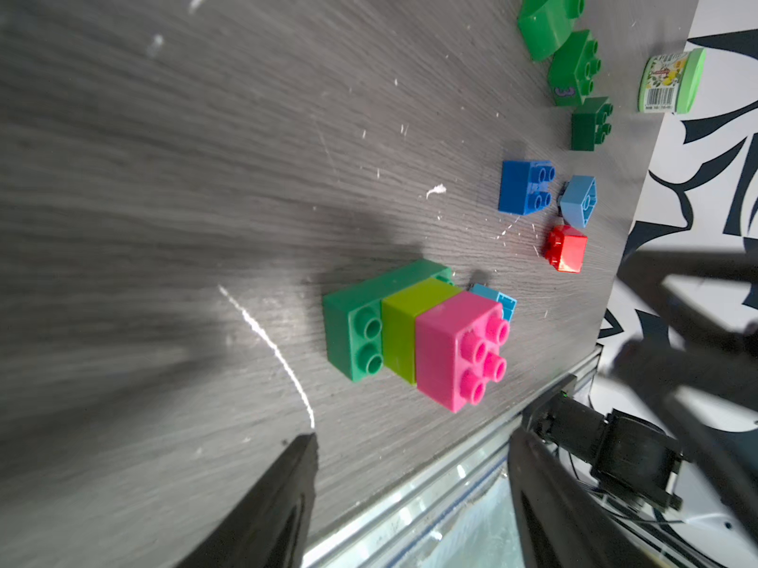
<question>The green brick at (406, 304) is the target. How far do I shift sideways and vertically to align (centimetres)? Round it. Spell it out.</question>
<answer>Left by zero centimetres, up by two centimetres.</answer>
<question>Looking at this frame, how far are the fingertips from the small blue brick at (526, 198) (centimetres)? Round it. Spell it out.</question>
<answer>Sixteen centimetres.</answer>
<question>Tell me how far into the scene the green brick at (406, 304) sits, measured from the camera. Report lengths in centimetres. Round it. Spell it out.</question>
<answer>Thirteen centimetres.</answer>
